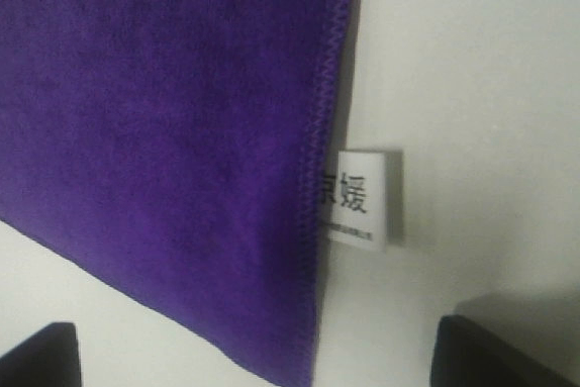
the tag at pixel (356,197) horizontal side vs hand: right
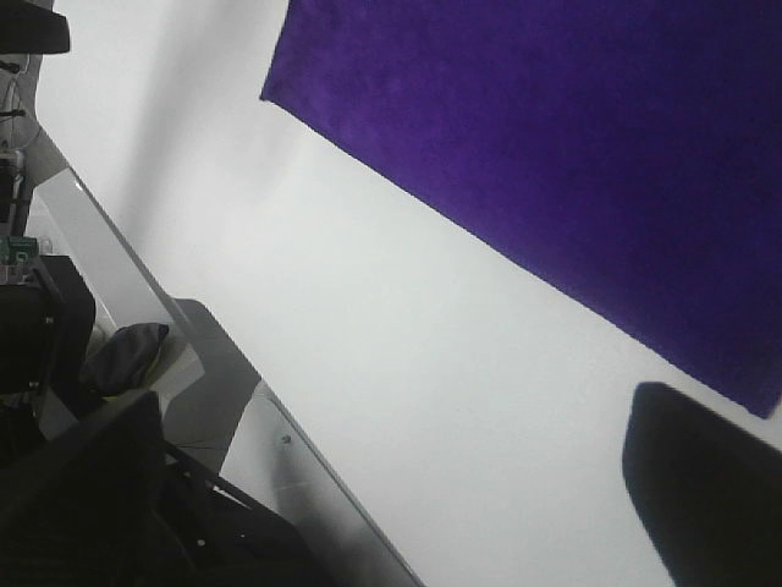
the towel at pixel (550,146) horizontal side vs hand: right
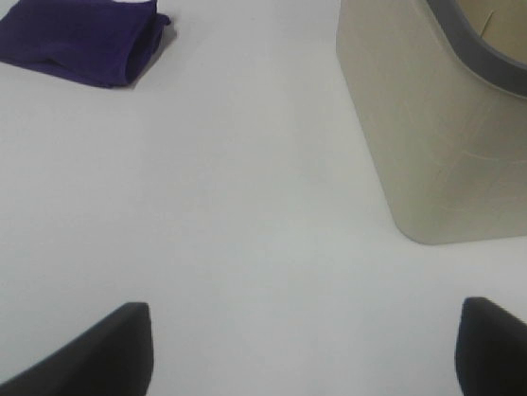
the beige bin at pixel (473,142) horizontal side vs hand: right
